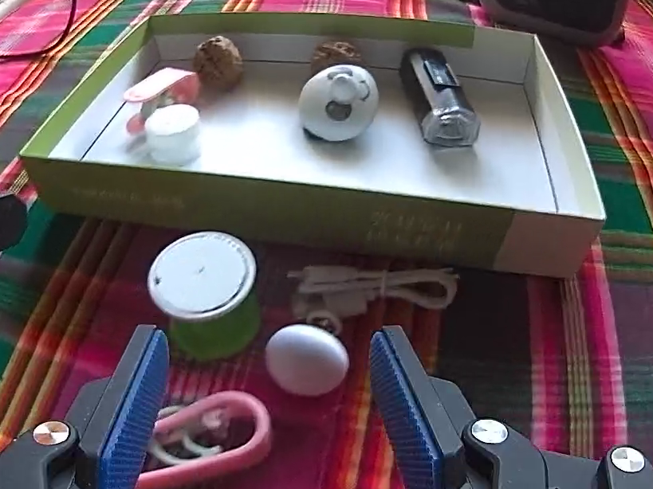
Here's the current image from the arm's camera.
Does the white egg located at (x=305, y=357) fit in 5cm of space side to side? yep
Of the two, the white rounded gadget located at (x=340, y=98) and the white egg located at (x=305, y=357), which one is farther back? the white rounded gadget
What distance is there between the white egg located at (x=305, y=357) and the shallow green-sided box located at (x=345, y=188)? 5.8cm
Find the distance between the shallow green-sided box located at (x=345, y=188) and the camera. 16.3cm
